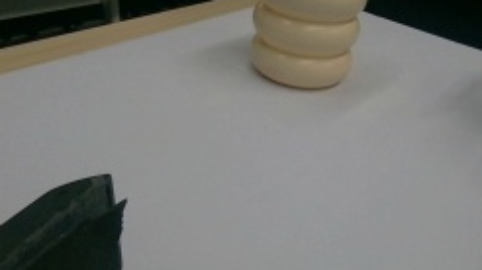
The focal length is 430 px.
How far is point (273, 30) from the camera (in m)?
0.377
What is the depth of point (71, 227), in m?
0.070
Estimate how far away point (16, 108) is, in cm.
31.8
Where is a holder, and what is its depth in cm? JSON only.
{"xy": [310, 22], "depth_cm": 36.5}
